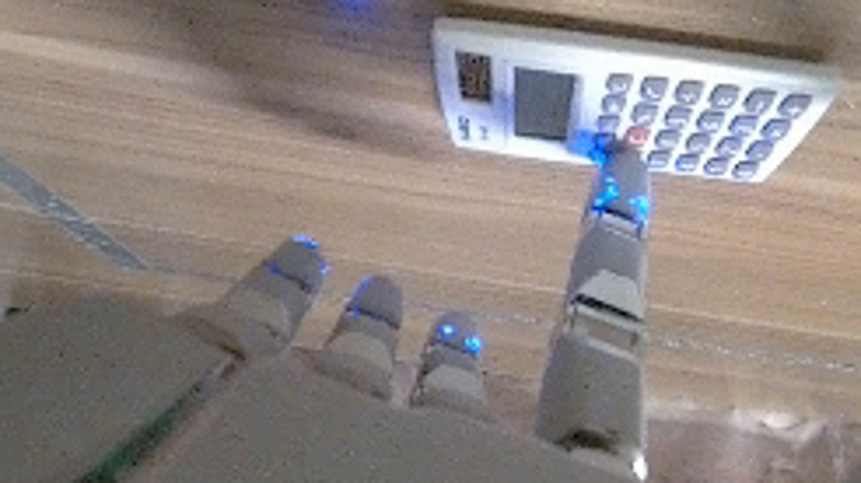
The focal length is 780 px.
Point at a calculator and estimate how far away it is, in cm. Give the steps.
Location: (554, 92)
Edges: (435, 80), (814, 125)
Apparent size = √((814 − 435)² + (125 − 80)²) = 382 px
True size ≈ 8.4 cm
Depth = focal length × true size / apparent size = 780 × 8.4 / 382 = 17.2 cm
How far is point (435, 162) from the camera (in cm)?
23.9
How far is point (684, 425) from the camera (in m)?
0.708
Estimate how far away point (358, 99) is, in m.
0.201
